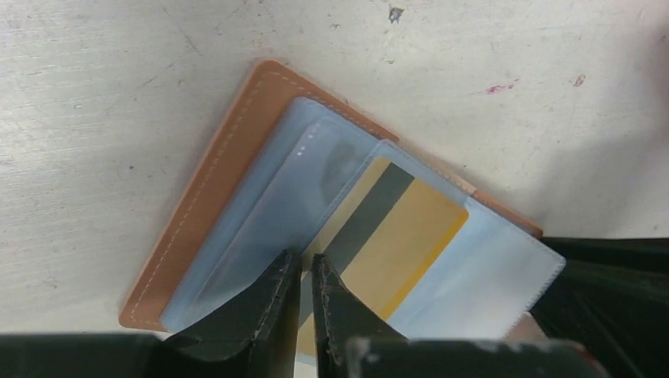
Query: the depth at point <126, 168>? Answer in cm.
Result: 12.4 centimetres, roughly.
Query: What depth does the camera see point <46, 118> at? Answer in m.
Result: Its depth is about 0.110 metres.
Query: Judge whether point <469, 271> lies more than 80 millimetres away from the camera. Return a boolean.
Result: true
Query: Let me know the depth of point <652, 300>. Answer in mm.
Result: Approximately 152 millimetres.
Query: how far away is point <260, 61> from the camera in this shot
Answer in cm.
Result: Roughly 12.6 centimetres.
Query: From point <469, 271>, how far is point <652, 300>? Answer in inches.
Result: Looks like 2.6 inches.
